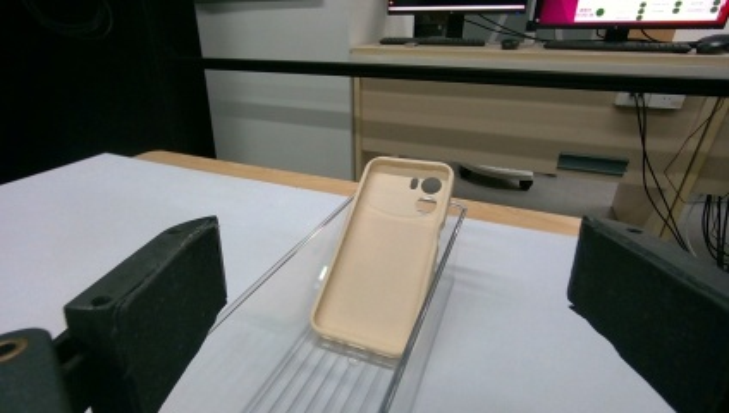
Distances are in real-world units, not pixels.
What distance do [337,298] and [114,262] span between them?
24.0 cm

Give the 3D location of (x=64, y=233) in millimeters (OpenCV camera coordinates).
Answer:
(-336, 31, 416)

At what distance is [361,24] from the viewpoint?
1.511m

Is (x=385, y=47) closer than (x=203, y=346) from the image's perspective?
No

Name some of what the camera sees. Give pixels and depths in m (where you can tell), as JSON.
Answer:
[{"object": "clear plastic tray", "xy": [344, 369]}, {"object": "beige phone case", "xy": [385, 258], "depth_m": 0.295}]

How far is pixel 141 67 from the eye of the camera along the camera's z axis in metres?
1.427

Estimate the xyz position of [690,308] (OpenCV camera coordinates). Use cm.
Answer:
(5.6, 1.8, 6.4)

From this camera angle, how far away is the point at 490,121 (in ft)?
4.528

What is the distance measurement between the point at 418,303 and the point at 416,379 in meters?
0.050

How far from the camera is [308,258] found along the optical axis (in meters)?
0.371

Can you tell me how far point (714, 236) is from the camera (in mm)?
1264

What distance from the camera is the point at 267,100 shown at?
169.9 centimetres

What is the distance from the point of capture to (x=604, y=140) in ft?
4.114

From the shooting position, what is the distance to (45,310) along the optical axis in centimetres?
30.3

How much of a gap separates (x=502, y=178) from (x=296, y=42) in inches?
48.96

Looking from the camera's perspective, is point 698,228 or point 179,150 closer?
point 698,228

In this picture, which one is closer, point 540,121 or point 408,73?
point 408,73

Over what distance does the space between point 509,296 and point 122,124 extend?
5.243 ft
